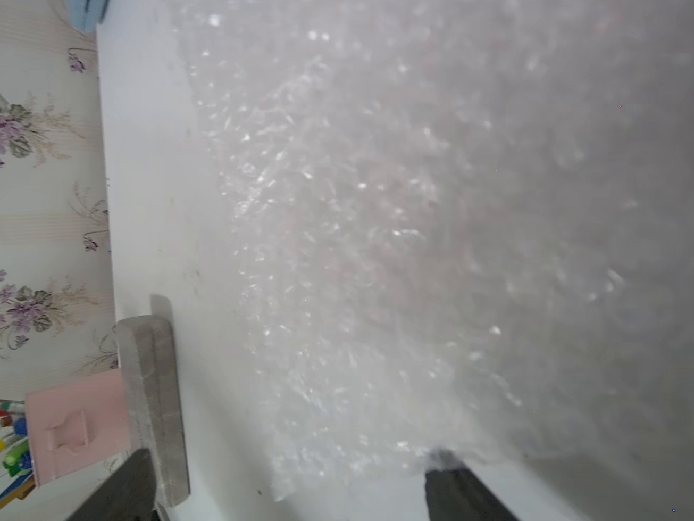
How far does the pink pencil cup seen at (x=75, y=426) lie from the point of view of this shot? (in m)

0.314 m

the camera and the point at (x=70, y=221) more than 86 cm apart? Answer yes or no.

no

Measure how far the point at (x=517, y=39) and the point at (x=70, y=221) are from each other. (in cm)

56.0 cm

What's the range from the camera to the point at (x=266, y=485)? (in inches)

7.9 in

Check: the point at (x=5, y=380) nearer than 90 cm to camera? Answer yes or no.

yes

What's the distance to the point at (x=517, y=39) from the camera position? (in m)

0.091 m

